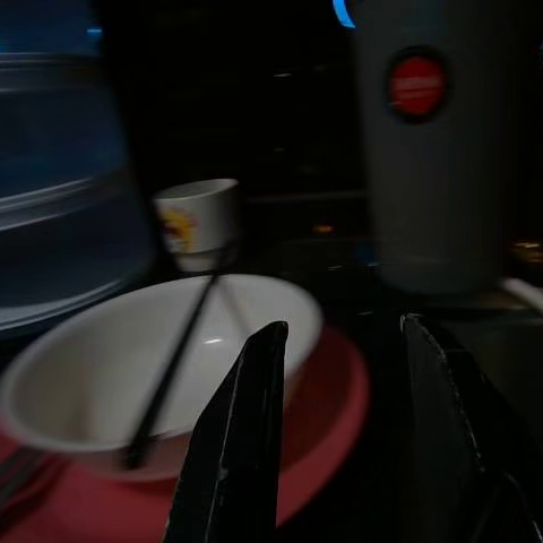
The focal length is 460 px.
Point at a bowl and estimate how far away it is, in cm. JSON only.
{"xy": [72, 396], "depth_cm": 24.0}
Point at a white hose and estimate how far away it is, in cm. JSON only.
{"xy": [527, 293], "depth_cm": 36.7}
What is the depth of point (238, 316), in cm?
28.8
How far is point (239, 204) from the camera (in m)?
0.508
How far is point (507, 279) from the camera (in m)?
0.376
